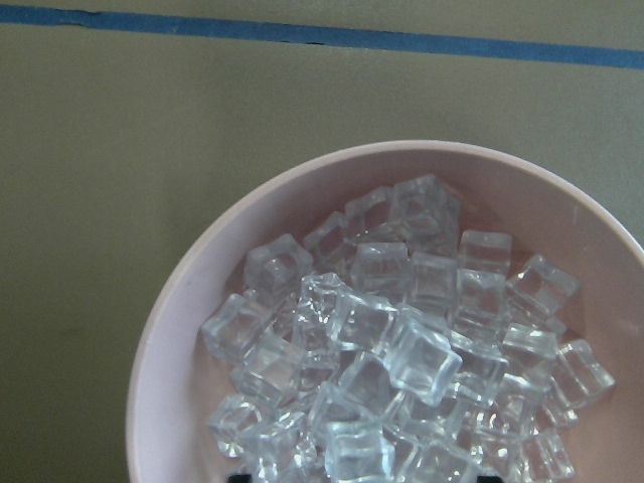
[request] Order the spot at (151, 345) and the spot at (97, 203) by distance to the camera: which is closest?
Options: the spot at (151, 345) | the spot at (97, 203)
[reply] the spot at (151, 345)
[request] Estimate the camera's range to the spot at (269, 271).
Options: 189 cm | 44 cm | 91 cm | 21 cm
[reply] 21 cm
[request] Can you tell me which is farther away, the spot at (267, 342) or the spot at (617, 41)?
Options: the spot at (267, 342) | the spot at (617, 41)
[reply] the spot at (617, 41)
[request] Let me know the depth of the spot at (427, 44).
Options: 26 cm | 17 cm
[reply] 26 cm
